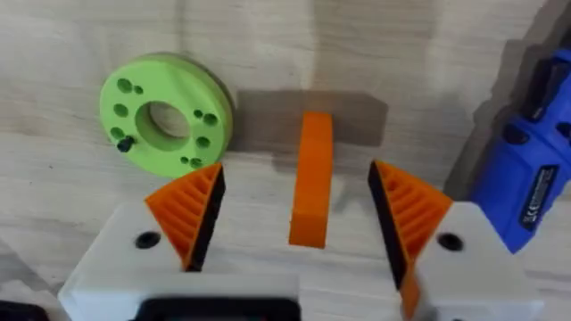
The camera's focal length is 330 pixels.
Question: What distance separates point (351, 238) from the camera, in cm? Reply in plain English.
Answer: The range from the camera to point (351, 238) is 29.0 cm.

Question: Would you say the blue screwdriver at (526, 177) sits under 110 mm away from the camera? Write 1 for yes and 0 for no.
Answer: 0

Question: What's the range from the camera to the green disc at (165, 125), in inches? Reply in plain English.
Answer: The distance from the camera to the green disc at (165, 125) is 9.6 in.

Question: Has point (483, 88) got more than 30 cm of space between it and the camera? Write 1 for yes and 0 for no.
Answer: 0

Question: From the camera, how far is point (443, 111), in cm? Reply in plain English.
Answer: From where the picture was taken, point (443, 111) is about 22.2 cm away.

